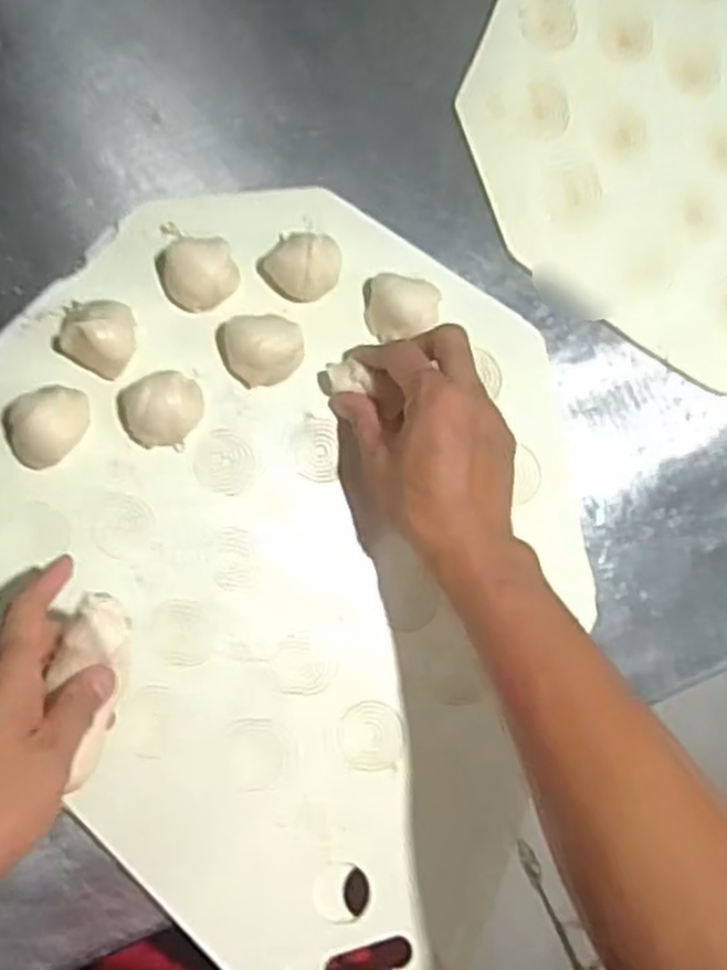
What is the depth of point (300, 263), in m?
0.536
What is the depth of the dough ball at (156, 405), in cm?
52.5
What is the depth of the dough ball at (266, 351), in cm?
54.1
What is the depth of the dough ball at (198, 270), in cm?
53.6
